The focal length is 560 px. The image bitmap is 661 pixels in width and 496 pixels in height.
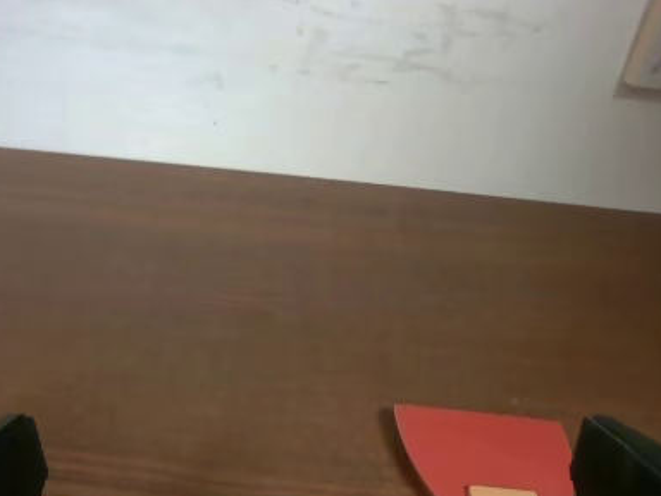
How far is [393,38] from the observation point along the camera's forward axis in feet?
1.889

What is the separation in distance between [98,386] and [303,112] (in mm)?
379

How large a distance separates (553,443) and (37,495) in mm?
292

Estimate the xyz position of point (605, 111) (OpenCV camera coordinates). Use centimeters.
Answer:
(30.0, -15.0, 62.0)

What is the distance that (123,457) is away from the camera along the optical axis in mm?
285

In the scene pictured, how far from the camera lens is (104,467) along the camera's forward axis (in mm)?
279

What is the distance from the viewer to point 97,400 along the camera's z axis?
0.315 metres

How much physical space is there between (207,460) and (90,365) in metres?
0.102

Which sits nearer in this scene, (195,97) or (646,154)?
(195,97)

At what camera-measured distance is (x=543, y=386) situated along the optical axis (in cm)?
37.9

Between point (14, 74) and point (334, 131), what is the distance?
34.7cm

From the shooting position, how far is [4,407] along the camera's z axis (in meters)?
0.301

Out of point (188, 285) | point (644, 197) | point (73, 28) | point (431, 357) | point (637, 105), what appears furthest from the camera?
point (644, 197)

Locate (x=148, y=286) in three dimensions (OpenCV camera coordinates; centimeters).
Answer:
(-13.7, 2.9, 41.5)

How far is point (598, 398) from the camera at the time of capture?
1.230 ft

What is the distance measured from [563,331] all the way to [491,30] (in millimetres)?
319

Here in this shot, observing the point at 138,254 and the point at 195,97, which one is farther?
the point at 195,97

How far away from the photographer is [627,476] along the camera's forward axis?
0.270ft

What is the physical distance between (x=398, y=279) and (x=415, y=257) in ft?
0.156

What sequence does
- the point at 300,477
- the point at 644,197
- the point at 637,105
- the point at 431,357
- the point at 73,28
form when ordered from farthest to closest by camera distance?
the point at 644,197, the point at 637,105, the point at 73,28, the point at 431,357, the point at 300,477

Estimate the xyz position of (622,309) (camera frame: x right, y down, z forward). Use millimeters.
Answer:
(242, 51, 476)

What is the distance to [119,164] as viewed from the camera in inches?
23.62
